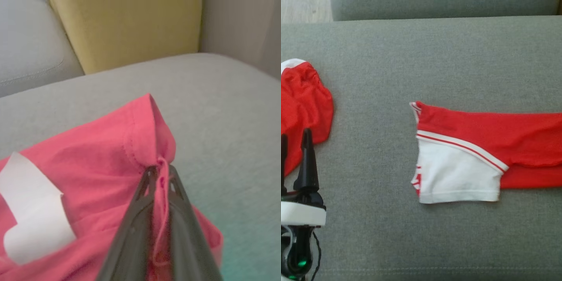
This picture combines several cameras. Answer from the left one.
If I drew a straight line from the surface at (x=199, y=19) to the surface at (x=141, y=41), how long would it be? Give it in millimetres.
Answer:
161 millimetres
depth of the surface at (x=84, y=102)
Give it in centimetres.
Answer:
26.3 centimetres
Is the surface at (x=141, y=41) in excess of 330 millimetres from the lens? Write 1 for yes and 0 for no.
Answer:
1
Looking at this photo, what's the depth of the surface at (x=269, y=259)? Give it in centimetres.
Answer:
11.6 centimetres
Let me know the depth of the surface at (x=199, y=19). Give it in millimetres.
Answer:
488 millimetres
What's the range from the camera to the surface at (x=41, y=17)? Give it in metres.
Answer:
0.811 metres
